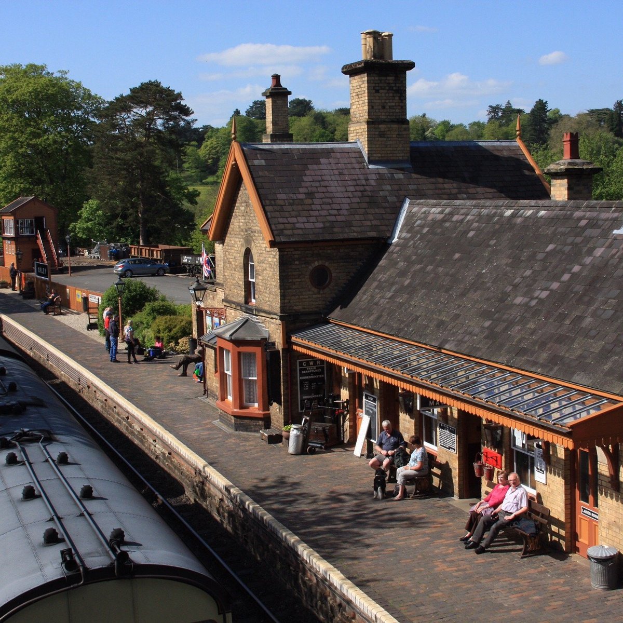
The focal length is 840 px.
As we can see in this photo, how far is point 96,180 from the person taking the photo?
63.3m

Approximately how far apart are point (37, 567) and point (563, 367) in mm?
7087

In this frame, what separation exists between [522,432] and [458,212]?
610cm

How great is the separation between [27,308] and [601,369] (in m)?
36.4

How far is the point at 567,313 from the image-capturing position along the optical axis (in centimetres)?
1186

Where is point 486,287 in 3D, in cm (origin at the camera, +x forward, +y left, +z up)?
(1391, -291, 40)

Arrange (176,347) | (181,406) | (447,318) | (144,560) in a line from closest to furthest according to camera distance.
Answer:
1. (144,560)
2. (447,318)
3. (181,406)
4. (176,347)

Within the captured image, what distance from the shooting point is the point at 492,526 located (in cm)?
1135

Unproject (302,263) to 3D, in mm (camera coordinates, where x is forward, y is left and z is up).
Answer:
(17438, 178, 989)

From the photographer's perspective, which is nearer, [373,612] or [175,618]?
[175,618]

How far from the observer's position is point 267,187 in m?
17.8

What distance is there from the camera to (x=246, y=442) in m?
17.5

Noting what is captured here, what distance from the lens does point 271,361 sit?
17.6 m

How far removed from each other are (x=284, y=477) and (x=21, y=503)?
710 centimetres

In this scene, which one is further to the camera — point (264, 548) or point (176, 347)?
point (176, 347)

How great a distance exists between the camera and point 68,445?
10828 mm

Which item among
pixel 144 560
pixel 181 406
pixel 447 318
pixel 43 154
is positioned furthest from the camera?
pixel 43 154

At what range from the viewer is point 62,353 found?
27906mm

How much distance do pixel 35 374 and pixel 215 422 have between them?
13.4 ft

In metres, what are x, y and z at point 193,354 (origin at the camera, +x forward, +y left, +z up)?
(25.67, 3.62, -1.31)

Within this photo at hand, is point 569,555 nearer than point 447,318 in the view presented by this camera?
Yes

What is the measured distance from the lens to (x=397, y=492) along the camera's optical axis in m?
13.8

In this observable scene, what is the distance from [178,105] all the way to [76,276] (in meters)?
16.4
